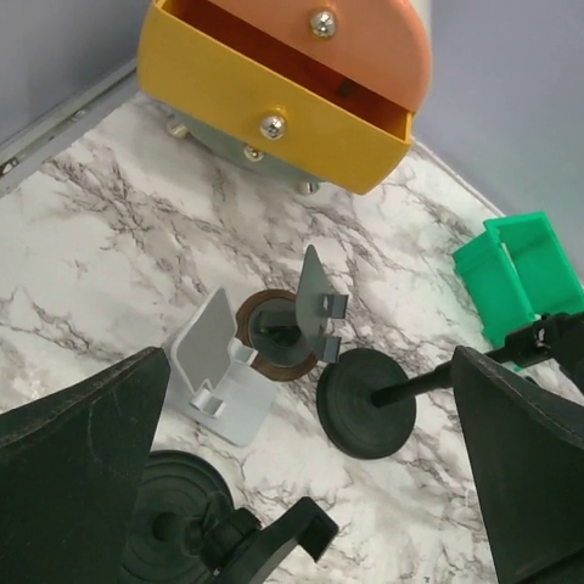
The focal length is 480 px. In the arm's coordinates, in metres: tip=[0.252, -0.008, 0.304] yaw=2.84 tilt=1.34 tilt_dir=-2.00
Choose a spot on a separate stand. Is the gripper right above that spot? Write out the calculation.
Separate stand: pixel (282, 325)
Spot straight below the gripper: (157, 456)
Error right in the image ≈ 0.088 m
Error up in the image ≈ 0.115 m
Image right, in the arm's axes = (cos(yaw), sin(yaw)) = (cos(2.84), sin(2.84)) = (-0.955, 0.297)
Image up, in the arm's axes = (-sin(yaw), cos(yaw)) = (-0.297, -0.955)
Move = error right * image right + error up * image up = 0.088 * (-0.955, 0.297) + 0.115 * (-0.297, -0.955) = (-0.118, -0.084) m
Target = tip + move = (0.252, -0.008) + (-0.118, -0.084) = (0.134, -0.092) m
Length of the move = sqrt((-0.118)^2 + (-0.084)^2) = 0.145 m
Lined up (within 0.02 m)? 0.145 >= 0.02, so no
